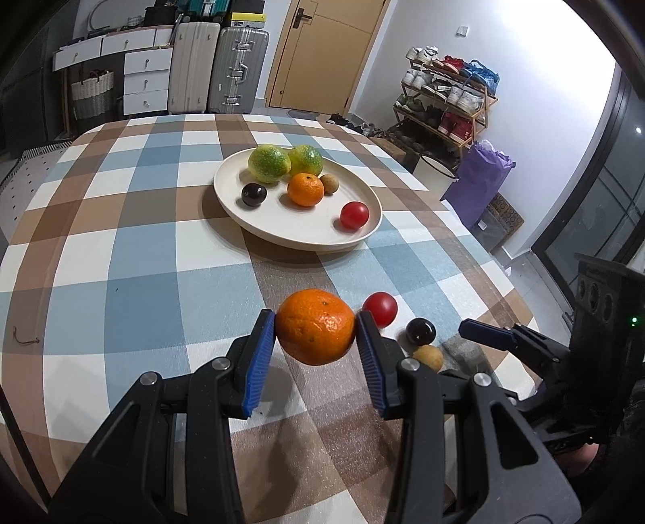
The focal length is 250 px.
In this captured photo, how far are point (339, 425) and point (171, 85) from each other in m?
2.13

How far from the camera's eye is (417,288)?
278 millimetres

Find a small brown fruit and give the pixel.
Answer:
[329, 184]

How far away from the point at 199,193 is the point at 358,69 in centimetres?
266.9

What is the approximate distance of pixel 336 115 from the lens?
2146mm

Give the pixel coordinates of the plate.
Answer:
(282, 234)

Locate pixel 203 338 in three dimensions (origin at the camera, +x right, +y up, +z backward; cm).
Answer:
(-8.7, -6.6, -17.0)

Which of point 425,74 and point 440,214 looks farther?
point 425,74

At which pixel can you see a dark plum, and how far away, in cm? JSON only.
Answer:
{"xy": [253, 194], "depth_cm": 27.6}

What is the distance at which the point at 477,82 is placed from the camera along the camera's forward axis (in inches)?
41.71

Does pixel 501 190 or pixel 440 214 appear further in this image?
pixel 501 190

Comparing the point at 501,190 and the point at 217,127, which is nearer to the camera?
the point at 217,127

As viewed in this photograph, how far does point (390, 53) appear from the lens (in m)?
1.81

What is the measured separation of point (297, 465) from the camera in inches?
4.77

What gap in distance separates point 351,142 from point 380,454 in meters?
0.63

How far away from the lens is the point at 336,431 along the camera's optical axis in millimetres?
146

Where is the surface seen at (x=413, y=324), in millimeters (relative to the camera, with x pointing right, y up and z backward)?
(91, -67, -213)

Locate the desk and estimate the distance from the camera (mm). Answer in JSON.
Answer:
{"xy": [121, 282], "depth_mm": 172}

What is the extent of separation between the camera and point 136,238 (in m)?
0.21

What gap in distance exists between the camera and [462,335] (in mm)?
213

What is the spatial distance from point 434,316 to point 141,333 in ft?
0.95

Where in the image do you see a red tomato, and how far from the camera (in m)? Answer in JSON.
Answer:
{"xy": [354, 215], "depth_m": 0.294}
